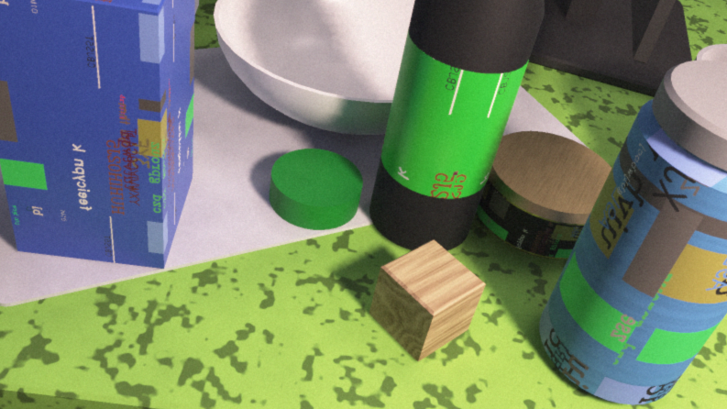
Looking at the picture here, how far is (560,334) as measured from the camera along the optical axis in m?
0.35

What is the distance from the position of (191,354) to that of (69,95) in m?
0.12

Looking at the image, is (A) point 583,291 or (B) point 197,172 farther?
(B) point 197,172

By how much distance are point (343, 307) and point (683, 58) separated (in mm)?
432

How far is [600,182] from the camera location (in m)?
0.42

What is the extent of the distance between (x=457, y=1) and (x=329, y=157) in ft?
0.46

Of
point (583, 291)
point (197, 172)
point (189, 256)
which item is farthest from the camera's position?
point (197, 172)

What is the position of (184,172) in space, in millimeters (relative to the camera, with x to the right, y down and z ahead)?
(-95, -17, 390)

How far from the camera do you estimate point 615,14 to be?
684mm

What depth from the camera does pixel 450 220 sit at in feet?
1.29

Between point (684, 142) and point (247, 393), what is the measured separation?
0.21 m

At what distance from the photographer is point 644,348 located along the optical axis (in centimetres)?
31.8

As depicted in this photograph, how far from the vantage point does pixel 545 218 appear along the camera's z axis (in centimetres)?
39.6

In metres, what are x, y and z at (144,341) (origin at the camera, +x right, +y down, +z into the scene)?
(-0.100, 0.062, 0.334)

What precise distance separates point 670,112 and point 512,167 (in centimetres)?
15.1

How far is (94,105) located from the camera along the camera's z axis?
11.95 inches

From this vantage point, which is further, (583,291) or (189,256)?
(189,256)

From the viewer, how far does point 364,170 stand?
0.45 meters

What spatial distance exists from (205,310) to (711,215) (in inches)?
8.91

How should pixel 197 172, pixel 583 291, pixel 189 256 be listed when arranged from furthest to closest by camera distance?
pixel 197 172
pixel 189 256
pixel 583 291

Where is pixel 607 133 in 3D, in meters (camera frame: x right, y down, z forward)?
(0.180, -0.052, 0.538)

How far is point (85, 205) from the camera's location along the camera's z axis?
33.9 centimetres
